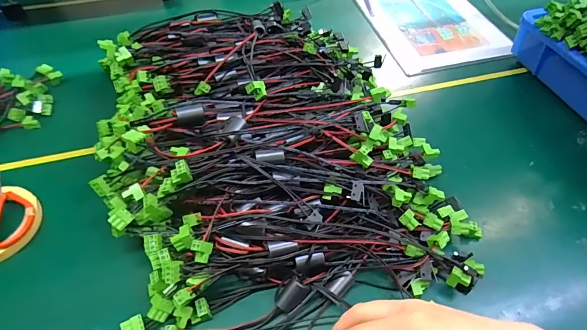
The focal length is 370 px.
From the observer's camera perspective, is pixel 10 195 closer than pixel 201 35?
Yes

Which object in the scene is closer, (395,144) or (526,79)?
(395,144)

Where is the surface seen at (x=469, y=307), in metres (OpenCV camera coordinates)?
(0.172, 0.140, 0.355)

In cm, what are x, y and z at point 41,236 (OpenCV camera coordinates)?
(-27.7, 8.0, 43.5)

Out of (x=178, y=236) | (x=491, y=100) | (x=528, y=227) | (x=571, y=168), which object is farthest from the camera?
(x=491, y=100)

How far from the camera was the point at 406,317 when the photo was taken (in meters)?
0.192

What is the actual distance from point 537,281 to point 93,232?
1.564ft

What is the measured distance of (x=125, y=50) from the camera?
476mm

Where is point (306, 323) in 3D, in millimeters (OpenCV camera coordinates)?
(13, 145, 342)

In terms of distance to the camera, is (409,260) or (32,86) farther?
(32,86)

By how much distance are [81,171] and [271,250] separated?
11.56 inches

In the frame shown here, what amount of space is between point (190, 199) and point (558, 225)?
0.402 meters

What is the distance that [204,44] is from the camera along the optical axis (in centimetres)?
51.0

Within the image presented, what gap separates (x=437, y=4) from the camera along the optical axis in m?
0.717

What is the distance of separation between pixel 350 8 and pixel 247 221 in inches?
21.50

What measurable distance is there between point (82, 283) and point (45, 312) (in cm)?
3.8

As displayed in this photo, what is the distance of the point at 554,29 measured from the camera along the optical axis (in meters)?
0.476

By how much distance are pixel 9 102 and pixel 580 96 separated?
78.4 cm

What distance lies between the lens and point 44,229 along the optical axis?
1.446 feet

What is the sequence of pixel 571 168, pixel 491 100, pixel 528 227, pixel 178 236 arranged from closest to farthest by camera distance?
pixel 178 236 < pixel 528 227 < pixel 571 168 < pixel 491 100

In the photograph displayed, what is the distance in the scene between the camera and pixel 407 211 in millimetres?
373

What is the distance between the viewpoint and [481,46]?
0.605 m

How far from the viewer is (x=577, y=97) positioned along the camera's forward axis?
484 mm
